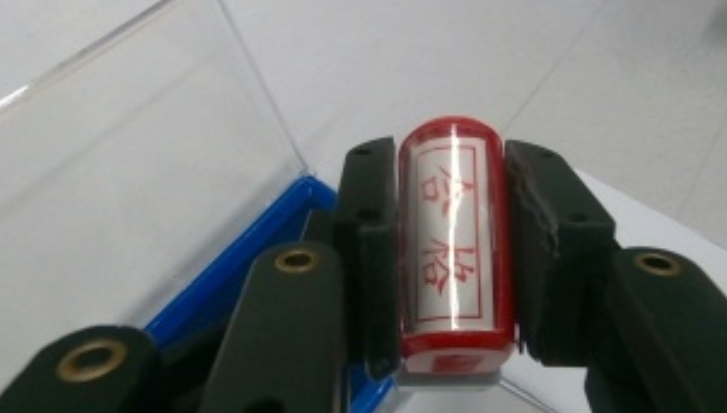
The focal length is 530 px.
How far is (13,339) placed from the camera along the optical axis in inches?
8.12

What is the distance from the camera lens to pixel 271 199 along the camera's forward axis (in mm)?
239

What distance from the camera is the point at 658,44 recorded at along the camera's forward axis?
0.298 metres

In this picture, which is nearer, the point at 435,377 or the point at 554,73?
the point at 435,377

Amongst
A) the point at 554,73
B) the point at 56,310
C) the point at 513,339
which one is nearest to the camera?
the point at 513,339

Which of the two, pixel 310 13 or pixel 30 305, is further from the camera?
pixel 310 13

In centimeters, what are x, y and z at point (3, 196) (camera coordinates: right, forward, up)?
(-15.4, 24.1, 0.4)

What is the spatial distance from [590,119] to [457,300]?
208 millimetres

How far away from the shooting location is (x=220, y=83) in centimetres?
27.7

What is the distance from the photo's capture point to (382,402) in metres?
0.180

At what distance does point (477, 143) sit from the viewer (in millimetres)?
105

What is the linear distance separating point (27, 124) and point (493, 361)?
0.834ft

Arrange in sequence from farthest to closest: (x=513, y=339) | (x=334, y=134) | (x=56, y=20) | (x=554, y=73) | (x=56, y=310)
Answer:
(x=56, y=20) > (x=554, y=73) > (x=334, y=134) > (x=56, y=310) > (x=513, y=339)

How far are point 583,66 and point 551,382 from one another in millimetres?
182

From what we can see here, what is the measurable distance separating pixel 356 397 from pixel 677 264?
0.420 ft

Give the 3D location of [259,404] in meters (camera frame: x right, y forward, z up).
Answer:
(-0.011, 0.055, -0.021)

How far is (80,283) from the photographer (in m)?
0.219

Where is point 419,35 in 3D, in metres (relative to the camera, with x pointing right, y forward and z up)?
(0.032, 0.298, 0.096)

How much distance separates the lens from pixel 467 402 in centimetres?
18.9

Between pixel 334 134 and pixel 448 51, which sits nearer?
pixel 334 134

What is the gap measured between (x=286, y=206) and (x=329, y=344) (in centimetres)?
15.6

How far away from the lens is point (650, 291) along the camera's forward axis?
6.9 cm

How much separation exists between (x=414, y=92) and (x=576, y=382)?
16.1 cm
